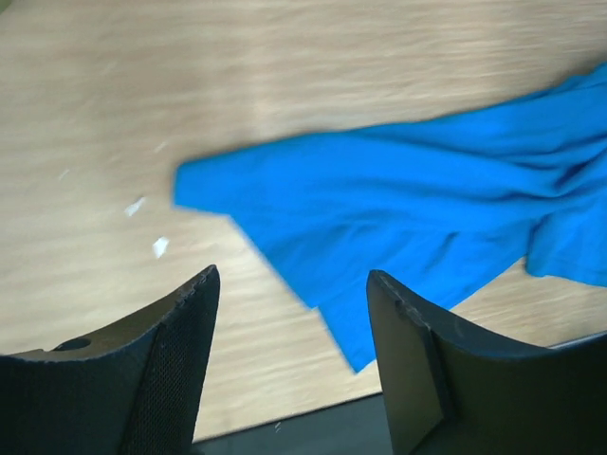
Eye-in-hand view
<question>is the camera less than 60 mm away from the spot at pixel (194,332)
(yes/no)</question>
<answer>no</answer>
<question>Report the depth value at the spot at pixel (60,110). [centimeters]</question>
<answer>That's 29.6 cm.</answer>
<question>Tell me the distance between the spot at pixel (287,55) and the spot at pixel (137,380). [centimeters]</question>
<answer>31.4 cm</answer>
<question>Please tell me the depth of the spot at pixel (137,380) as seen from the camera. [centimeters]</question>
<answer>The camera is 7.3 cm from the spot at pixel (137,380).</answer>
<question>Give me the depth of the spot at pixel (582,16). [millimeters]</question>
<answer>Roughly 387 mm.</answer>
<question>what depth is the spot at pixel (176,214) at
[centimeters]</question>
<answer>Roughly 33.8 cm.</answer>
